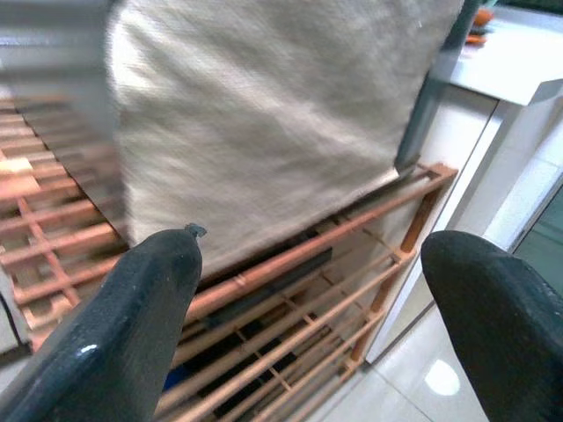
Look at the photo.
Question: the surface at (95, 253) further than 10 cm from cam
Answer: yes

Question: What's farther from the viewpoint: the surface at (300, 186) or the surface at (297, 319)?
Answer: the surface at (297, 319)

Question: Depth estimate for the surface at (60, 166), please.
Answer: 37.4 cm

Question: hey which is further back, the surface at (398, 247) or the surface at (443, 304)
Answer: the surface at (398, 247)

